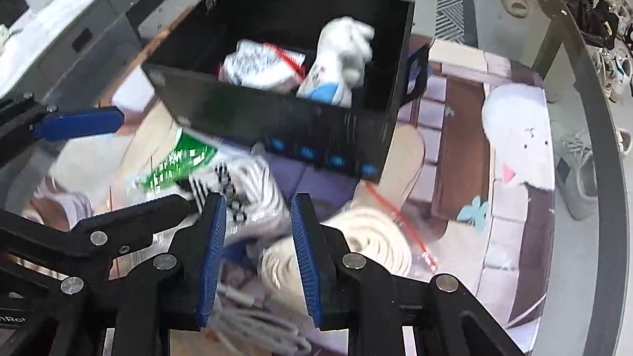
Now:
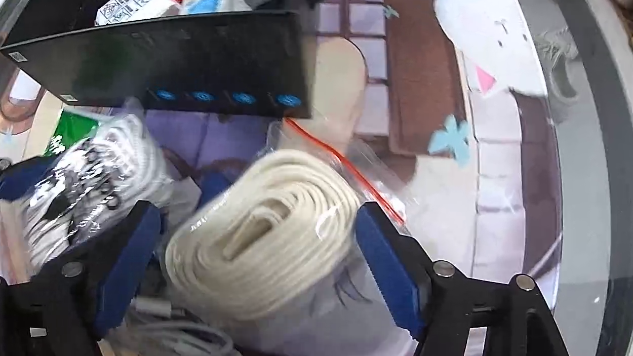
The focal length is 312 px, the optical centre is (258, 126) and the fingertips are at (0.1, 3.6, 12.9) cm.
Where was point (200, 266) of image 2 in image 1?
[288, 273]
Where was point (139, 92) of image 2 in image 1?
[258, 136]
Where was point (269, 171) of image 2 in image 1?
[354, 219]
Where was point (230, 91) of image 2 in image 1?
[328, 154]
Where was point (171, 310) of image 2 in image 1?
[253, 301]
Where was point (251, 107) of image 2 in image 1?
[340, 167]
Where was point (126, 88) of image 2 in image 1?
[245, 130]
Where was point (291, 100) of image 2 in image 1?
[371, 168]
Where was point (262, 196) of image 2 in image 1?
[346, 234]
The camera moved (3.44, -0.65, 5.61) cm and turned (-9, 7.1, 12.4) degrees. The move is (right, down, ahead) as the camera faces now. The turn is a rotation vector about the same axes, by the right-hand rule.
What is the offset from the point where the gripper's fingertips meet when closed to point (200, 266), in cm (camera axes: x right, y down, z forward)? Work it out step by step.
Match in image 1: (288, 273)
Lens distortion: too large to triangulate
Estimated depth ≈ 11.6 cm
Right of the camera ≈ -2.4 cm
Down from the camera ≈ 5.7 cm
From the fingertips = (right, down, depth) - fingertips = (-2.4, 5.7, 11.6) - (0.1, 3.6, 12.9) = (-2.5, 2.1, -1.3) cm
Between the fingers? maybe
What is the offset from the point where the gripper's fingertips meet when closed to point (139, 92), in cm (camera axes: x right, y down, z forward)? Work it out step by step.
Match in image 1: (258, 136)
Lens distortion: too large to triangulate
Estimated depth ≈ 15.4 cm
Right of the camera ≈ -6.2 cm
Down from the camera ≈ -1.8 cm
From the fingertips = (right, down, depth) - fingertips = (-6.2, -1.8, 15.4) - (0.1, 3.6, 12.9) = (-6.3, -5.4, 2.5) cm
Between the fingers? no
